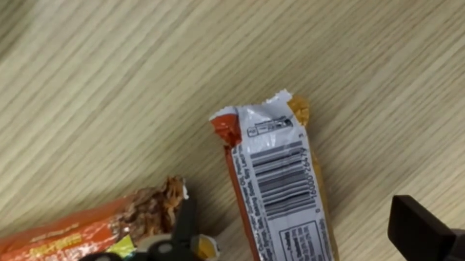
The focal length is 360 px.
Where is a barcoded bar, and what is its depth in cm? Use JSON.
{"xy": [283, 195], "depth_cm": 16.1}
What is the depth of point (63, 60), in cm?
17.3
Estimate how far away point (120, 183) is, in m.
0.185
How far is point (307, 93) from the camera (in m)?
0.178
